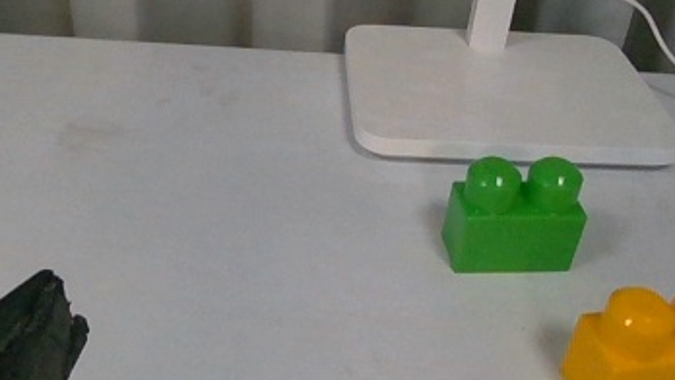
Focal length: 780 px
vertical gripper-frame offset to the yellow block at x=641, y=359?

Down 0.159 m

Is the green brick at x=518, y=221 within a radius of 0.6 m around the gripper fingertips?

Yep

Sideways, where's the yellow block at x=641, y=359 compared to the fingertips?

Right 0.124 m

Tell me whether the jaws would still fall short of the yellow block at x=641, y=359 once pushed 0.3 m along their axis.

Nope

